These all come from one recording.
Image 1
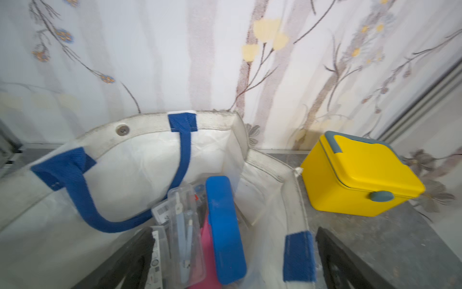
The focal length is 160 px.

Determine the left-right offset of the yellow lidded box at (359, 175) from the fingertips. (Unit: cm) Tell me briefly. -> 26.0 centimeters to the right.
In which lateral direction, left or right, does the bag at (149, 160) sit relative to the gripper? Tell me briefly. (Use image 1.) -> I'm going with left.
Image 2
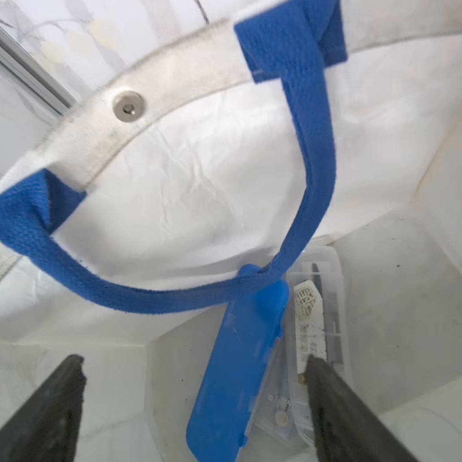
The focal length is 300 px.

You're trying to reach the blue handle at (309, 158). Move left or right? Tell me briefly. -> That's right.
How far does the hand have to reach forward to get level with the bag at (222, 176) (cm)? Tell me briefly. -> Approximately 11.6 centimeters.
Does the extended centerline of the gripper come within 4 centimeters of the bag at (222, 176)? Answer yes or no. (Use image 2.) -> Yes
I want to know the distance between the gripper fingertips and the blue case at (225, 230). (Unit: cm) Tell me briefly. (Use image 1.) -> The fingertips are 19.2 centimeters from the blue case at (225, 230).
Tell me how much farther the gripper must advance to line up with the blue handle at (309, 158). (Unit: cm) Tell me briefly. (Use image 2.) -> Something like 8.2 centimeters.
